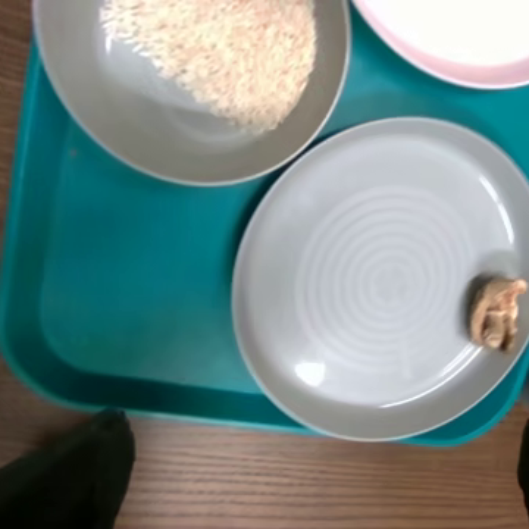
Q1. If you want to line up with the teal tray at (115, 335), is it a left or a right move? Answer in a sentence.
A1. Relative to the end effector, the teal tray at (115, 335) falls on the left.

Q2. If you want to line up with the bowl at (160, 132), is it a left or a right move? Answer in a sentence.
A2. Relative to the end effector, the bowl at (160, 132) falls on the left.

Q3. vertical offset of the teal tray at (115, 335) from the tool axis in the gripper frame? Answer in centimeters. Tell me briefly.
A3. The gripper should go 7.3 cm down.

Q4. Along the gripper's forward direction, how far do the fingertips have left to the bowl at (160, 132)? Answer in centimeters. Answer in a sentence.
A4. The fingertips would come level with the bowl at (160, 132) after a forward move of 15.7 cm.

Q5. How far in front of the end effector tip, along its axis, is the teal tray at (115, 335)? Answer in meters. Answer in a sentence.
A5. Measured along the approach axis, the fingertips are short of the teal tray at (115, 335) by 0.141 m.

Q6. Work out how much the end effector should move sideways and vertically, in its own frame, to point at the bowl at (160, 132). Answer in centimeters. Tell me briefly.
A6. It's 7.8 cm left and 3.0 cm up.

